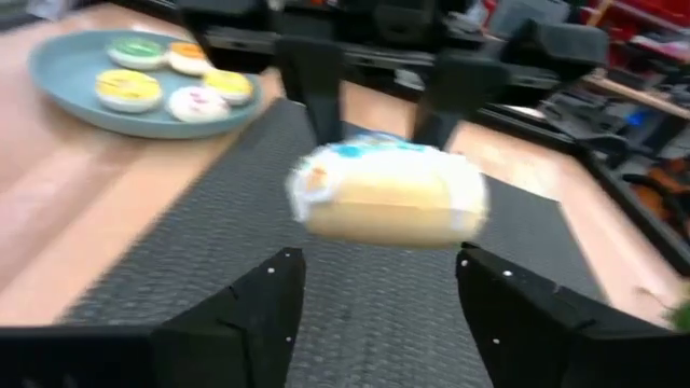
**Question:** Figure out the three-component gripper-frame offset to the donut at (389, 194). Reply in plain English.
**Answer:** Approximately 0.2cm right, 2.1cm up and 0.3cm back.

